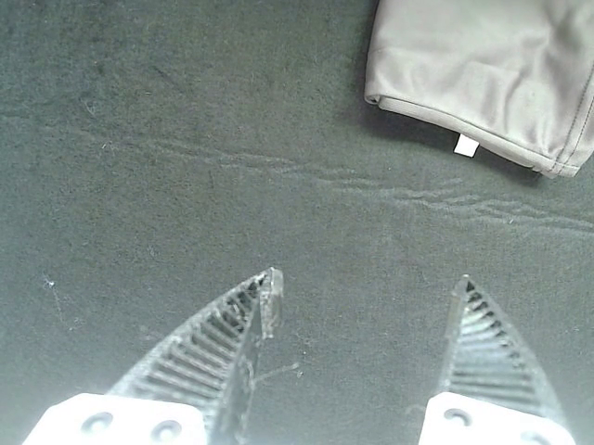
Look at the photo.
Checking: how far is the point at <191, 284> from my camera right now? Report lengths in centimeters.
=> ~29.4 cm
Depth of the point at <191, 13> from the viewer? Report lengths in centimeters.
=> ~29.5 cm
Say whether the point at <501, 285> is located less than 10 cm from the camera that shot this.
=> no
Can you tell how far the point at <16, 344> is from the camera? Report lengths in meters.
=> ~0.287 m
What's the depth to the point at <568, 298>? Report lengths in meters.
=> ~0.315 m
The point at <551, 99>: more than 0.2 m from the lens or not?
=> yes
